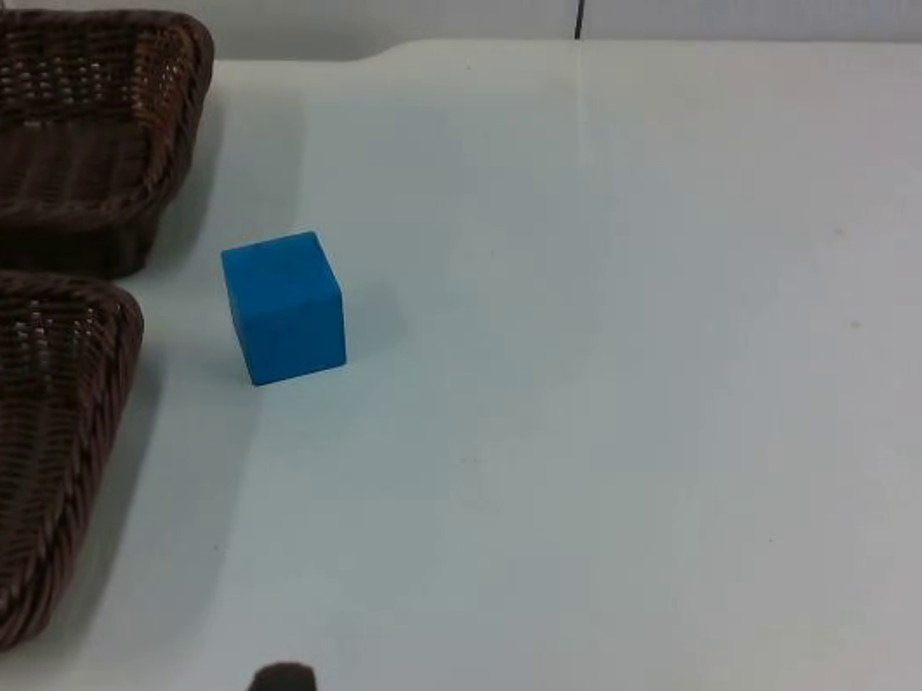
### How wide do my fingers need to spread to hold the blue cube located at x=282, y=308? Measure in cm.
5.1 cm

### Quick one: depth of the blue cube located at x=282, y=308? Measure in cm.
49.1 cm

